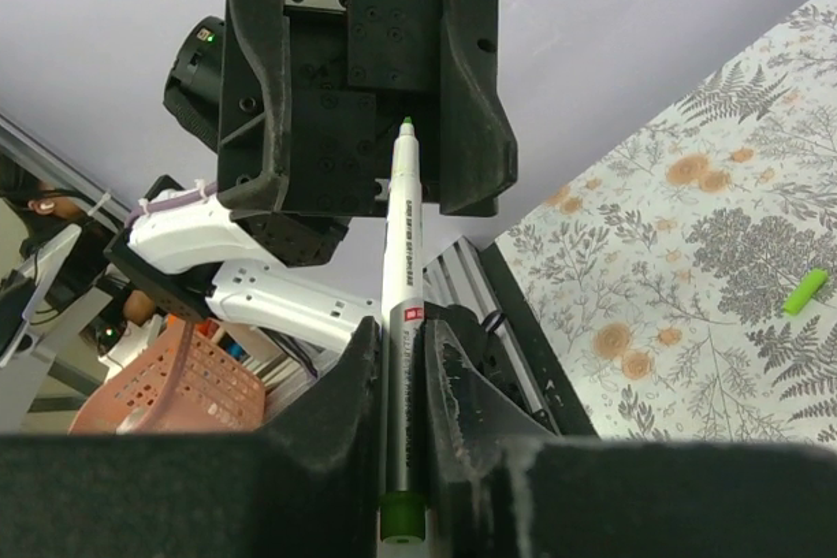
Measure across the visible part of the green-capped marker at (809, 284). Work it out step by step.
True span ≈ 4.6 cm
Endpoints: (786, 312), (822, 270)
Apparent span = √((822 - 786)² + (312 - 270)²) = 55 px
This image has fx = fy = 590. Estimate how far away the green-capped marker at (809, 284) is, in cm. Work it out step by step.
Distance = focal length × true span / apparent span = 590 × 4.6 / 55 = 49.3 cm
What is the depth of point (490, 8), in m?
0.23
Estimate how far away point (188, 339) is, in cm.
80.8
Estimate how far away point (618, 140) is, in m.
0.81
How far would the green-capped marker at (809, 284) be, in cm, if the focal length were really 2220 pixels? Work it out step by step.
Distance = focal length × true span / apparent span = 2220 × 4.6 / 55 = 185.7 cm
